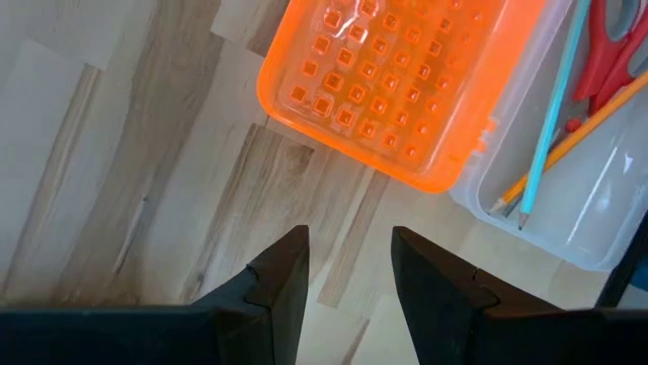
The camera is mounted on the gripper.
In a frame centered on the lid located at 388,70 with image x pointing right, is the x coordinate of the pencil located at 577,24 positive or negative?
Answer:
Positive.
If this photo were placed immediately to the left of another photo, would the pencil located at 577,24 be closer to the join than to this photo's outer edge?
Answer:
Yes.
